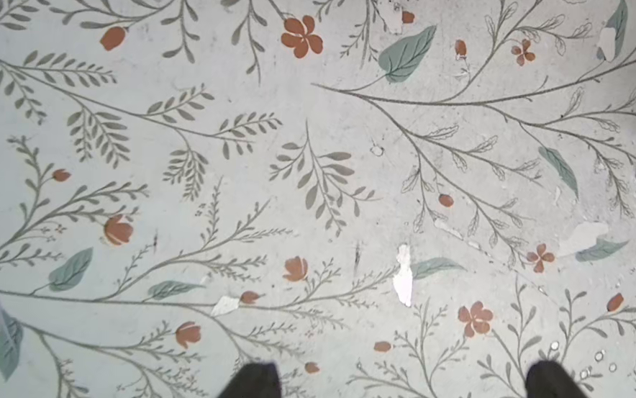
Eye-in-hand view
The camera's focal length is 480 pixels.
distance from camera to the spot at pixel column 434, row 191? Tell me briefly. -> The camera sees the spot at pixel column 434, row 191 at a depth of 23.6cm.
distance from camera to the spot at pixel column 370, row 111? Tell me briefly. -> The camera sees the spot at pixel column 370, row 111 at a depth of 22.5cm.
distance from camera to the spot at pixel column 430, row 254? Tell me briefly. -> The camera sees the spot at pixel column 430, row 254 at a depth of 24.5cm.
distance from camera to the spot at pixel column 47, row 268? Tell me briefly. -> The camera sees the spot at pixel column 47, row 268 at a depth of 24.4cm.
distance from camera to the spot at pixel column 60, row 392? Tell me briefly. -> The camera sees the spot at pixel column 60, row 392 at a depth of 26.0cm.
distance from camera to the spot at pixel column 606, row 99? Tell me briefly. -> The camera sees the spot at pixel column 606, row 99 at a depth of 22.2cm.
